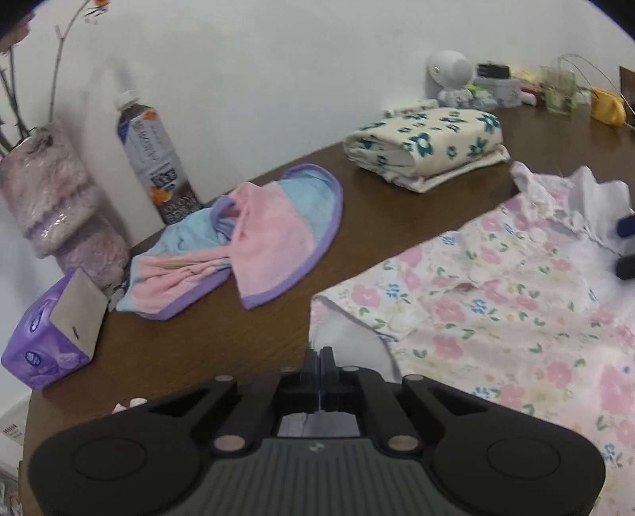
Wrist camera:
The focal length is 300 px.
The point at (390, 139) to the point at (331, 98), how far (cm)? 23.5 cm.
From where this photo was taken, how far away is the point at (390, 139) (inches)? 9.9 in.
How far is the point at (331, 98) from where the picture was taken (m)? 0.412 m.
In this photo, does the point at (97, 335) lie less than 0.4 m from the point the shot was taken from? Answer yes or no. Yes.
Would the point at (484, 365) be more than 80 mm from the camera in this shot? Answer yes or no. Yes.
